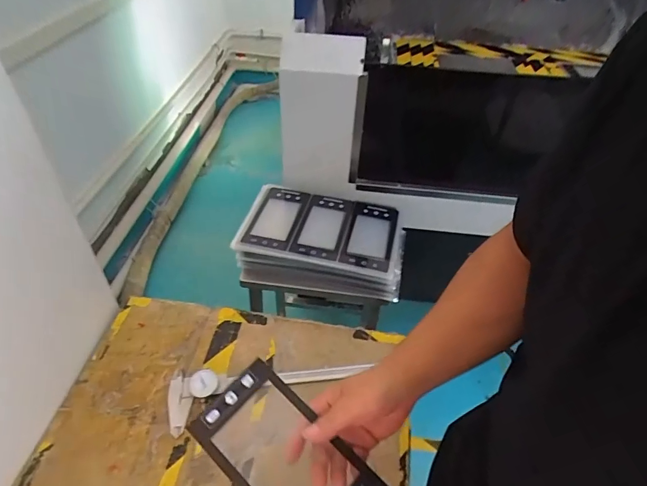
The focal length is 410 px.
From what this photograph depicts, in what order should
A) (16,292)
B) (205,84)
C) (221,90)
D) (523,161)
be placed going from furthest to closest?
(221,90)
(205,84)
(523,161)
(16,292)

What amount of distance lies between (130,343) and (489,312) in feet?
1.86

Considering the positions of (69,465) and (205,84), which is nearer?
(69,465)

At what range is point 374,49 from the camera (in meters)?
1.43

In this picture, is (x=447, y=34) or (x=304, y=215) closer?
(x=304, y=215)

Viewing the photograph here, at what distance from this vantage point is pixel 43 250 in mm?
667

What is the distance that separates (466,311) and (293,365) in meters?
0.33

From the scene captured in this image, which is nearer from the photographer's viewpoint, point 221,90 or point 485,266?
point 485,266

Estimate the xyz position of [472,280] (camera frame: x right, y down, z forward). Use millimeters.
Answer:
(163, 41, 445)

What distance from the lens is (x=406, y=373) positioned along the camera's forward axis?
42.2 cm

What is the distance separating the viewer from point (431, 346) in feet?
1.41

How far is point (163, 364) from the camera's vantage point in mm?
654

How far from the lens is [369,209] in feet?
3.02

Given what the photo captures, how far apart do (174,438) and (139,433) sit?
2.17 inches

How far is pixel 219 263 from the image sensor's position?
1.89m

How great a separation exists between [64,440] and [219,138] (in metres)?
1.92

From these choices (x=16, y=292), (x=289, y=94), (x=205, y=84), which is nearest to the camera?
(x=16, y=292)

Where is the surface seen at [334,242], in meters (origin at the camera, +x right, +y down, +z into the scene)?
(0.024, -0.001, 0.857)

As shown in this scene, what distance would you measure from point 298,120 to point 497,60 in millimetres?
607

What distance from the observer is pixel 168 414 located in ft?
1.94

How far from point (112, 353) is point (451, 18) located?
1273 millimetres

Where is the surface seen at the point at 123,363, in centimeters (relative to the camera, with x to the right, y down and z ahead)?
(-32.3, 19.5, 65.6)

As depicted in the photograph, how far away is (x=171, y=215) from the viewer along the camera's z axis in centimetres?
185.1
